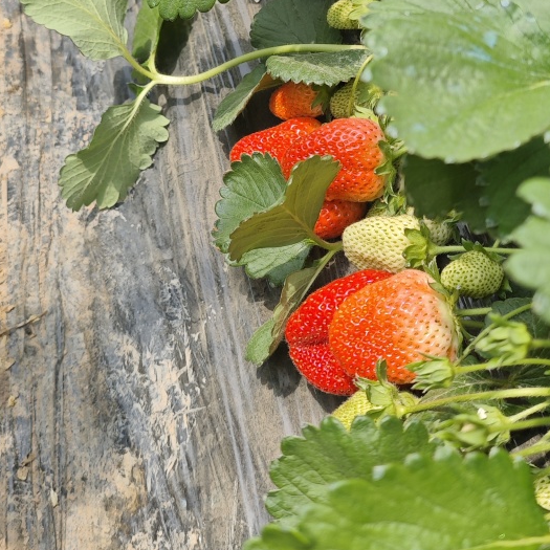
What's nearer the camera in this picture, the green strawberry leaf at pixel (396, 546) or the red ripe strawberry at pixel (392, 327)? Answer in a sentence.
Between the green strawberry leaf at pixel (396, 546) and the red ripe strawberry at pixel (392, 327), the one that comes first in depth is the green strawberry leaf.
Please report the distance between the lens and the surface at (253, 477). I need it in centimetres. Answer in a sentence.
The surface at (253, 477) lies at roughly 54.6 centimetres from the camera.
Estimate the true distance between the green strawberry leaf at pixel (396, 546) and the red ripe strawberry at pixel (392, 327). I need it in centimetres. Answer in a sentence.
Going straight from the green strawberry leaf at pixel (396, 546) to the red ripe strawberry at pixel (392, 327) covers 12.3 centimetres.
